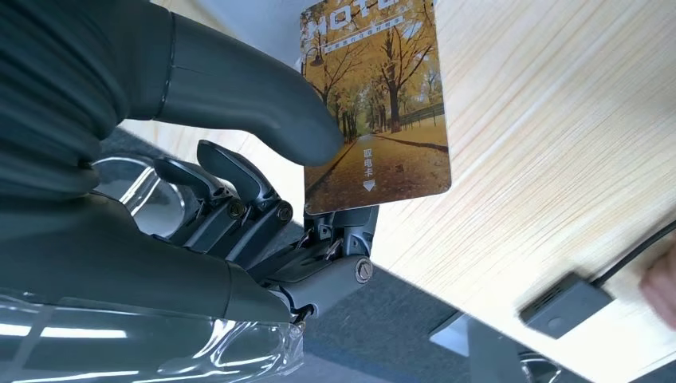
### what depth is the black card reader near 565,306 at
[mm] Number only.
329

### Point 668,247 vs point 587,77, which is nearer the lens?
point 587,77

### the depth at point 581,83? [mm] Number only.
220

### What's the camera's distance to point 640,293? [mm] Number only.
337

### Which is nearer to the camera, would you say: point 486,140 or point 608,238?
point 486,140

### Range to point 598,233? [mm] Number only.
297

